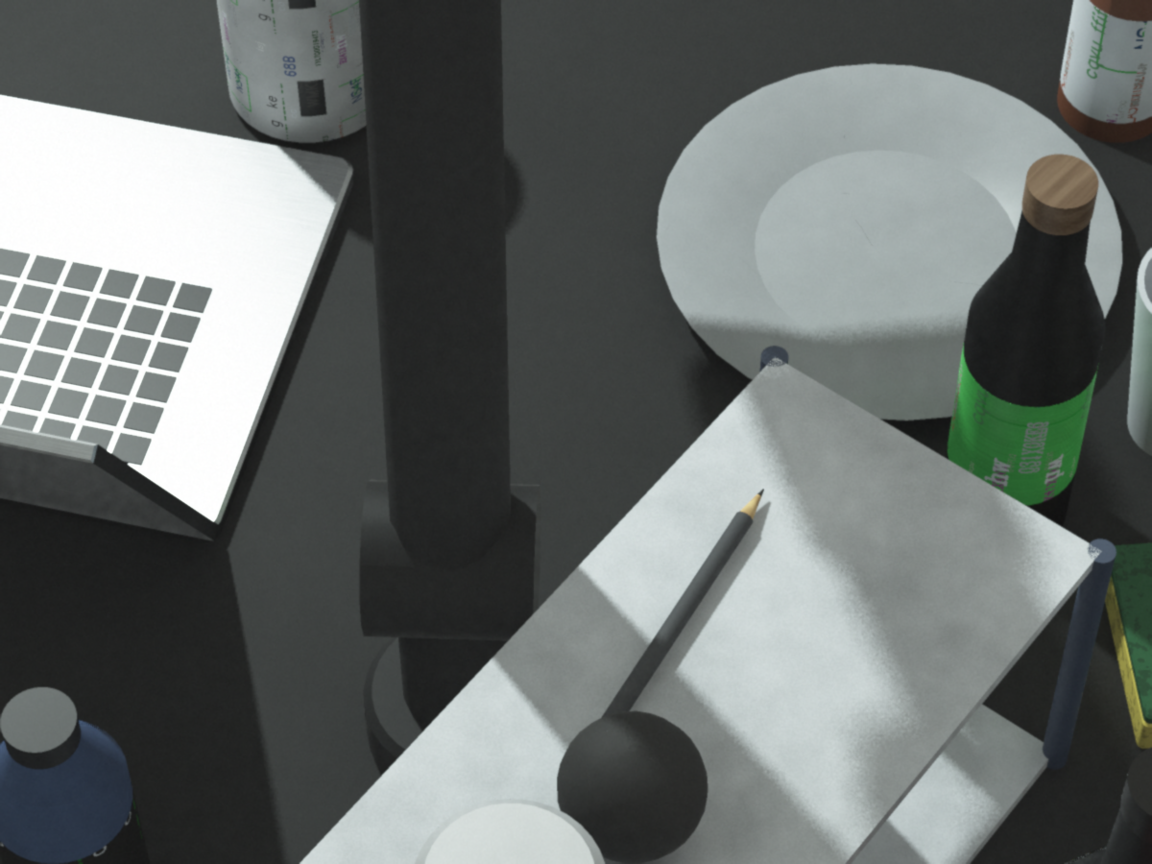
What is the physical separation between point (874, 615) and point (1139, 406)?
0.285m

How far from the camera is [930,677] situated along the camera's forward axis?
4.049 ft

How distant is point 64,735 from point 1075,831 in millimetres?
450

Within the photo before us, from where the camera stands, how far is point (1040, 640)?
1438 mm

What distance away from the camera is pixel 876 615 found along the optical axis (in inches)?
49.26

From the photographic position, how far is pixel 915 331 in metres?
1.541

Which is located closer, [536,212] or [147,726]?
[147,726]

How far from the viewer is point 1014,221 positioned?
1.583 m

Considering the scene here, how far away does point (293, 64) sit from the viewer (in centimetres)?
156.7

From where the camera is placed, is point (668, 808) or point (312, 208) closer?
point (668, 808)

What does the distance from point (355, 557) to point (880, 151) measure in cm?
36.0

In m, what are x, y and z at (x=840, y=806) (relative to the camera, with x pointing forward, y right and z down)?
(1.199, 0.101, 0.144)

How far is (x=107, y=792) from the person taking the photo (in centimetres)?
125.9

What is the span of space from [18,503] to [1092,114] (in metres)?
0.578

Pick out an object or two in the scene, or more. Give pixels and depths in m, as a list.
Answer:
- pen (684,609): 1.244 m
- plate (859,227): 1.581 m

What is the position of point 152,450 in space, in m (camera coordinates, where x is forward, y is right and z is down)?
(1.490, -0.202, 0.009)

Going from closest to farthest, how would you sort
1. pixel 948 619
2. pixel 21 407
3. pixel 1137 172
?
pixel 948 619
pixel 21 407
pixel 1137 172

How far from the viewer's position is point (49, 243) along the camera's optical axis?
156.7cm
